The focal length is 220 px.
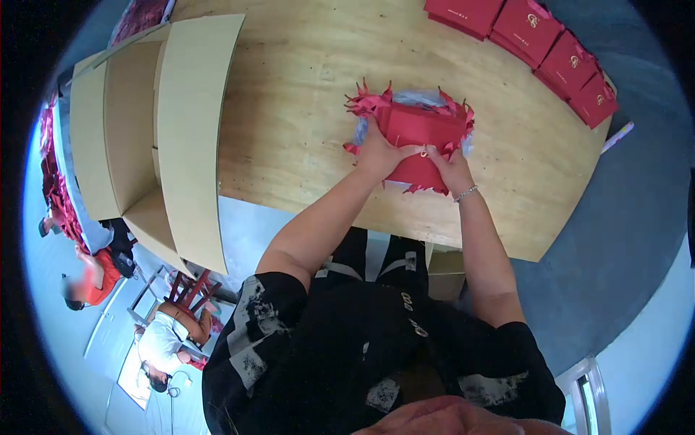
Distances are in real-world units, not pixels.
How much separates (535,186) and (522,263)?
413 millimetres

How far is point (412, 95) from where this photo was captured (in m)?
0.421

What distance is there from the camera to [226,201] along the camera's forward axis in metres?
1.238

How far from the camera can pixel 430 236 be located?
0.686m

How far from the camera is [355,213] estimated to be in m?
0.375

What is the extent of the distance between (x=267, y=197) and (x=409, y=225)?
17.22 inches

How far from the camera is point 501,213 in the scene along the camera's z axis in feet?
2.009

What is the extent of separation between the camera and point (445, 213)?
63.1 centimetres

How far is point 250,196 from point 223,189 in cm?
11.0

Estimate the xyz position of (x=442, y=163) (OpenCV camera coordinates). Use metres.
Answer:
(0.144, -0.104, 0.400)

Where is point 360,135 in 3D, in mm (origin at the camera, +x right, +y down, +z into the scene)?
(-15, -187, 479)

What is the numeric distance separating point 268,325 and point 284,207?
49.6 centimetres

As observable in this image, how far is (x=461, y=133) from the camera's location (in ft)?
1.267

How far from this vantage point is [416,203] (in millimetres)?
628

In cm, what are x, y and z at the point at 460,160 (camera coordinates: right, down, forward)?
(18.5, -11.4, 40.3)

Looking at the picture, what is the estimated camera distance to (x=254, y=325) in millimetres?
181
